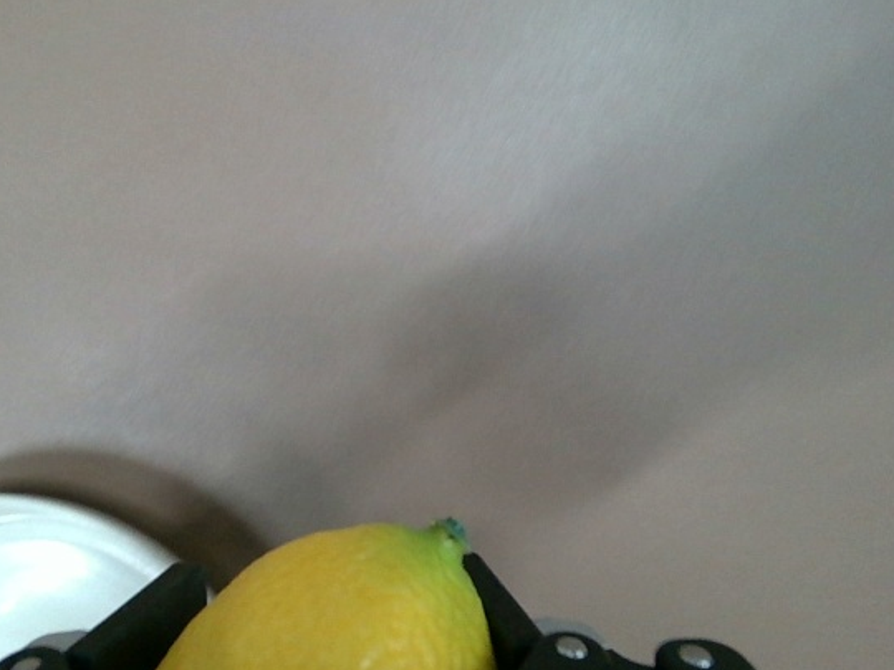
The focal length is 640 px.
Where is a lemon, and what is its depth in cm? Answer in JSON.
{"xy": [353, 631], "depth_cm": 10.4}
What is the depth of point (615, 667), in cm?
10.4
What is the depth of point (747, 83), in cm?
20.4
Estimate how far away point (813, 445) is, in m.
0.22
